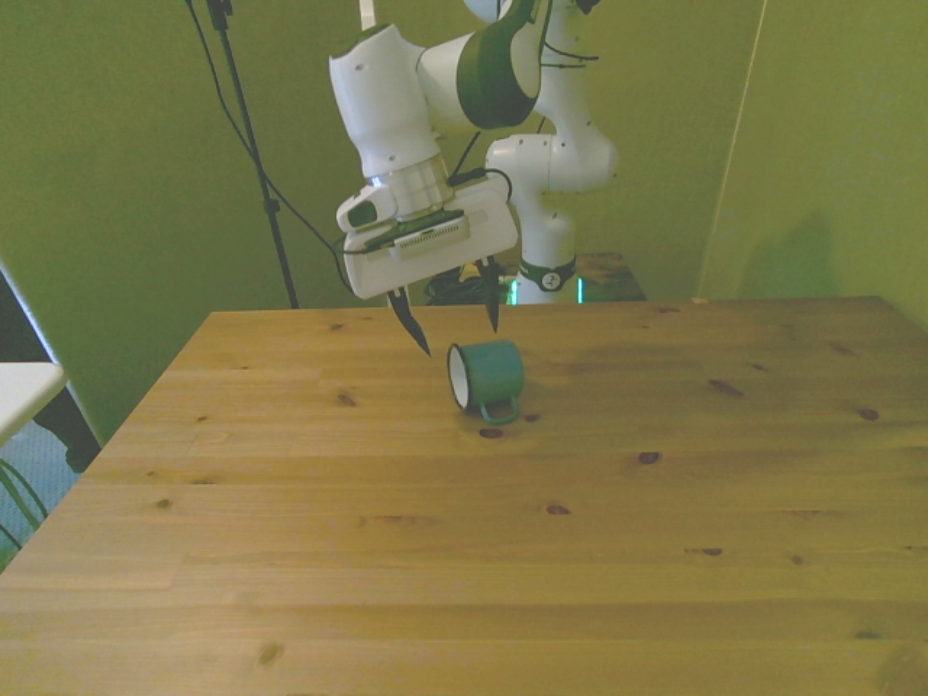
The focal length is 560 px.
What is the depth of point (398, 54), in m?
0.543
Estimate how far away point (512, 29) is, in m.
0.556
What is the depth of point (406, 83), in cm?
55.1
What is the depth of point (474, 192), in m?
0.619
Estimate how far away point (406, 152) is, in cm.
56.9
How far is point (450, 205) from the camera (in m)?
0.619
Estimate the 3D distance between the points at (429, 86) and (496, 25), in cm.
8.8
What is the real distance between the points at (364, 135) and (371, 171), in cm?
3.6
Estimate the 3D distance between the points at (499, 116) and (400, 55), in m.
0.112
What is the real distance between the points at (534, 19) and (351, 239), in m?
0.303
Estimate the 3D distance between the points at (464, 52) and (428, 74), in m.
0.049
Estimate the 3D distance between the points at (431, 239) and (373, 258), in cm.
6.8
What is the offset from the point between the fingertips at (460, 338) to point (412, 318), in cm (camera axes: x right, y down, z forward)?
-5.7, -2.4, -3.3
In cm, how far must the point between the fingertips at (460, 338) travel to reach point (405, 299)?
9.0
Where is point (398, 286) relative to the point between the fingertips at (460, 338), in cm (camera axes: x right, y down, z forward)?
-7.2, -6.0, -5.2
